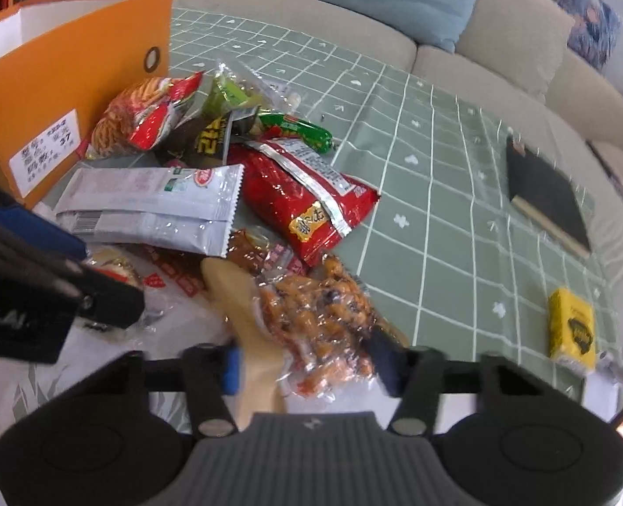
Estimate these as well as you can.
camera to the orange nut bag at [318, 310] distance pls
I need it in cm. Roughly is fine.
=> 16 cm
Which is farther out, the point at [196, 441] or the point at [571, 326]?
=> the point at [571, 326]
does the camera sit more than 11 cm from the point at [546, 281]
Yes or no?
=> yes
In terms of depth, which comes first from the camera: the point at [84, 450] or the point at [87, 206]?
=> the point at [84, 450]
Is it the case that the point at [333, 23] lies farther from the camera than the point at [394, 145]? Yes or no?
=> yes
